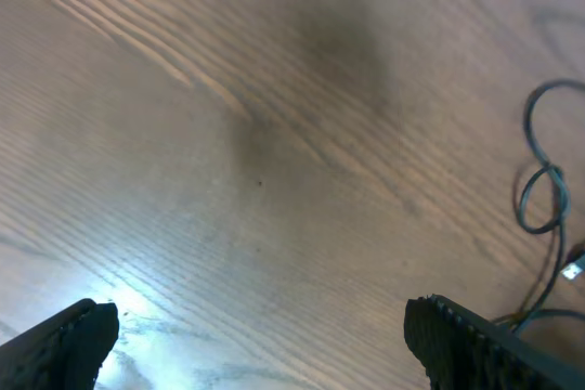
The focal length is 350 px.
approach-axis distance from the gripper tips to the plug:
21.3 cm
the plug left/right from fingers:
right: 32.0 cm
